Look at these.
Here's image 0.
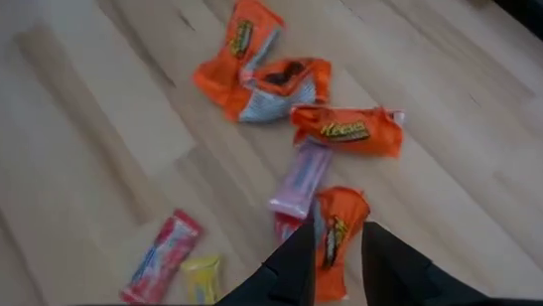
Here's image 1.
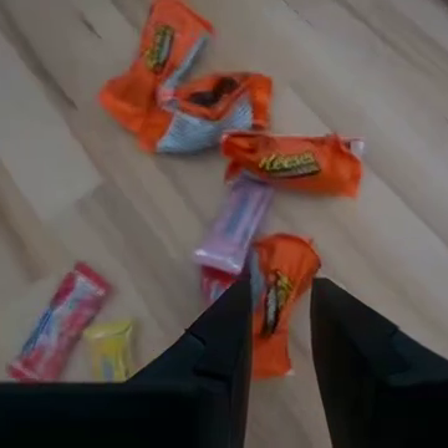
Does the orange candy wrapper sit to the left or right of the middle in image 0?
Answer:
Right
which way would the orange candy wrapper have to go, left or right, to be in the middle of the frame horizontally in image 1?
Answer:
Left
